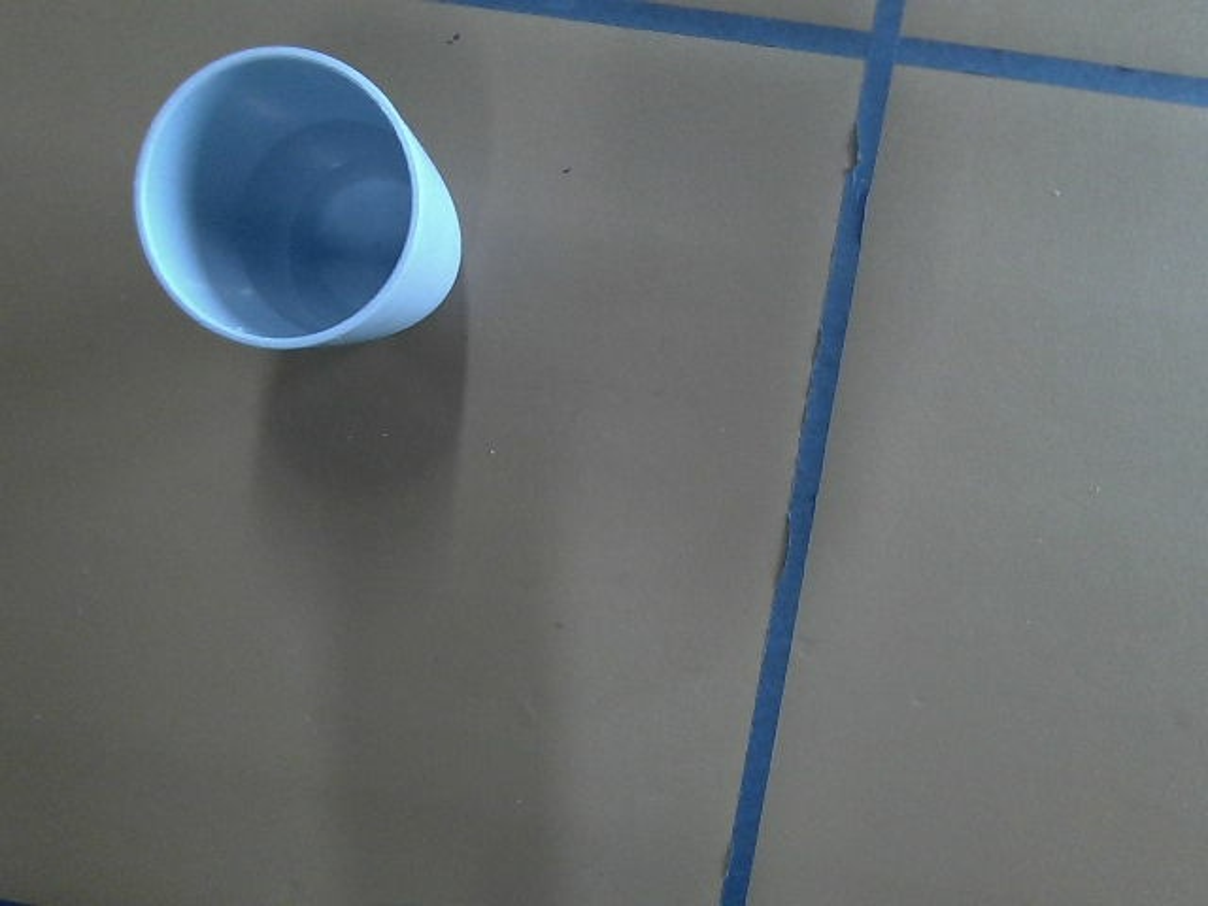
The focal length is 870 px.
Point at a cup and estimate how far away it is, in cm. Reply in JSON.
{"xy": [295, 216], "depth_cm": 31.7}
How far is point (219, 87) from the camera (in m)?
0.24
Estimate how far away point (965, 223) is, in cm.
32.5
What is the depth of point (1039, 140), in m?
0.32
